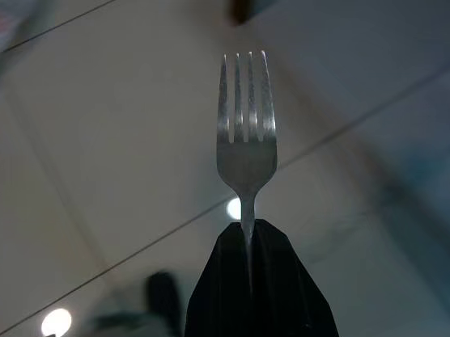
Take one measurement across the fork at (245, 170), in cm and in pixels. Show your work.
Real size ≈ 2.2 cm
Endpoints: (218, 170), (274, 170)
Size in the image = 274 − 218 = 56 px
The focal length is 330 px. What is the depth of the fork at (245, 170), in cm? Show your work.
Distance = focal length × real size / size in the image = 330 × 2.2 / 56 = 13.0 cm
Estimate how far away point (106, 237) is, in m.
0.717
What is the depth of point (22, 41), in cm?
83.8
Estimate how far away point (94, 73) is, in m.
0.834
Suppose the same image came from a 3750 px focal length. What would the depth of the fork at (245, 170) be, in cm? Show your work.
Distance = focal length × real size / size in the image = 3750 × 2.2 / 56 = 147.3 cm
